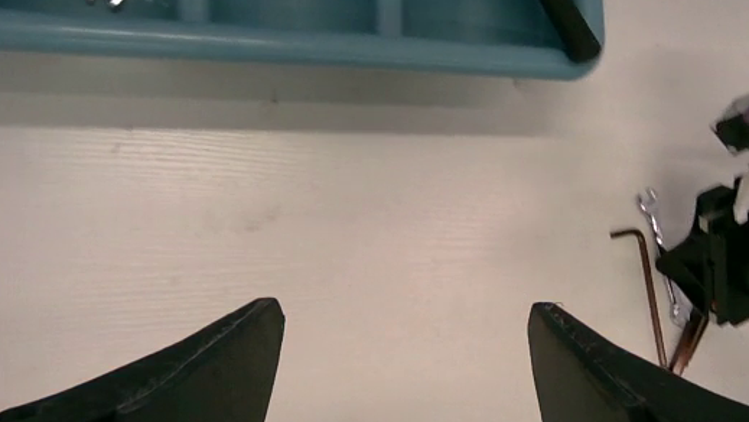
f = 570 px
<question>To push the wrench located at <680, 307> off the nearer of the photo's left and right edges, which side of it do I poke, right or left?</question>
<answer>left</answer>
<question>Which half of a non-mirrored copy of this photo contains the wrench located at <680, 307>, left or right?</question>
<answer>right</answer>
